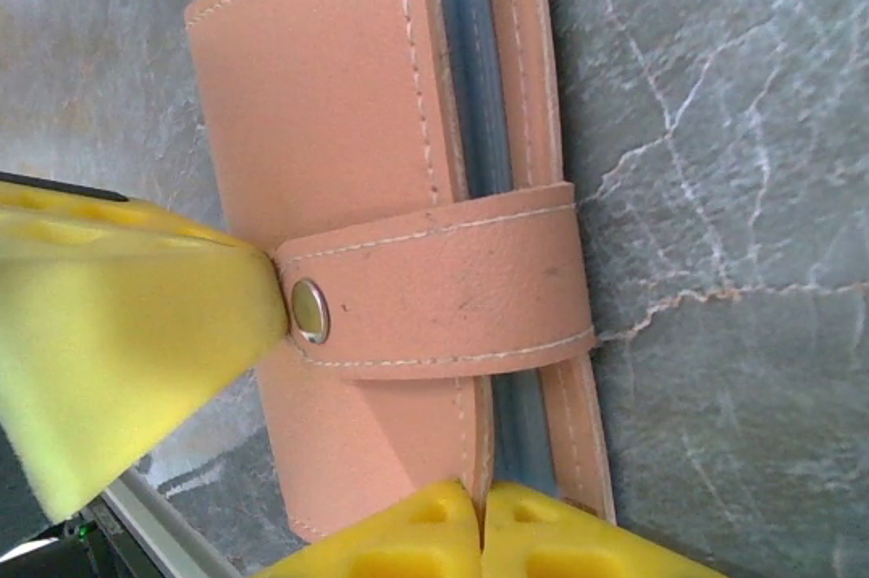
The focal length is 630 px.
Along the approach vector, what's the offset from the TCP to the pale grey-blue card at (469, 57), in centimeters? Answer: 1.8
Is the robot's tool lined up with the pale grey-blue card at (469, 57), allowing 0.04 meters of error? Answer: Nope
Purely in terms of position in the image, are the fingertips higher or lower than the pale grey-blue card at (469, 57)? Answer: Lower
